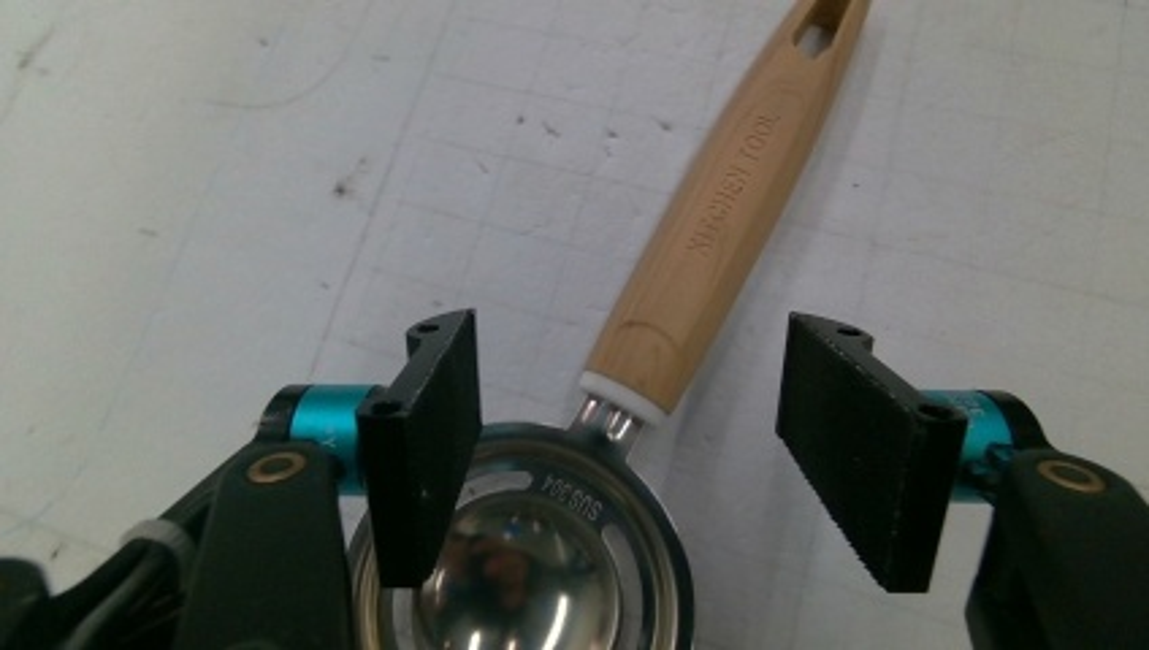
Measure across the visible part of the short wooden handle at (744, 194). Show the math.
Physical size ≈ 2.2 cm
Endpoints: (693, 167), (778, 213)
Apparent size = sqrt((778 - 693)^2 + (213 - 167)^2) = 97 px
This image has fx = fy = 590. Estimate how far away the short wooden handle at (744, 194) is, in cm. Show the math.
Depth = focal length * physical size / apparent size = 590 * 2.2 / 97 = 13.4 cm
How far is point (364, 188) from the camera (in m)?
0.159
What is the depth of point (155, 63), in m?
0.176
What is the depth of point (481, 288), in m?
0.149
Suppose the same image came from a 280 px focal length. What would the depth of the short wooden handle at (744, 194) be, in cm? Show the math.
Depth = focal length * physical size / apparent size = 280 * 2.2 / 97 = 6.4 cm
